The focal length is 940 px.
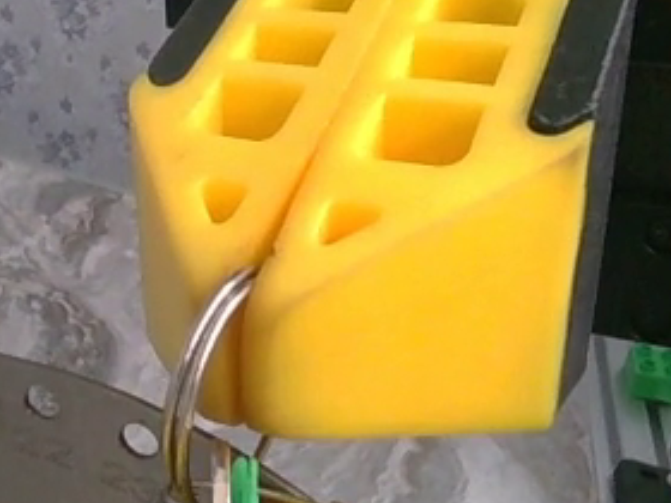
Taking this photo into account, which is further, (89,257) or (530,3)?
(89,257)

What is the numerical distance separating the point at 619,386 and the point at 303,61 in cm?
58.7

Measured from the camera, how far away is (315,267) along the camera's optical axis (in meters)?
0.084

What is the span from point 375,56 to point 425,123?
0.036 feet

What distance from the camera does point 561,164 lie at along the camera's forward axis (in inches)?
3.57

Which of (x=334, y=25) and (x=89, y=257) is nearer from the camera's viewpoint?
(x=334, y=25)

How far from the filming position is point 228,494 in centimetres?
7.6

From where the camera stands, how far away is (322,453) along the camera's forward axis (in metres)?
0.528

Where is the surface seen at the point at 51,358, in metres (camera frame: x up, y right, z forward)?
(-0.062, -0.164, 0.532)

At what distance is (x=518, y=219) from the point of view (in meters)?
0.091

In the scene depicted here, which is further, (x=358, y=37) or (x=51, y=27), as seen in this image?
(x=51, y=27)

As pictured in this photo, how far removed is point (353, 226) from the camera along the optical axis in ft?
0.293

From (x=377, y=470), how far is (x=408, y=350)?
1.485ft

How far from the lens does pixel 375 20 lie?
0.109m

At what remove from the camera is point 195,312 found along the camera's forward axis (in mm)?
87

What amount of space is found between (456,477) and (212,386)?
47.5cm

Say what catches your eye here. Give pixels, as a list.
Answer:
- keyring (185, 389)

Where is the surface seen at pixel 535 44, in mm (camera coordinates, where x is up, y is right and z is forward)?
(22, 21, 103)
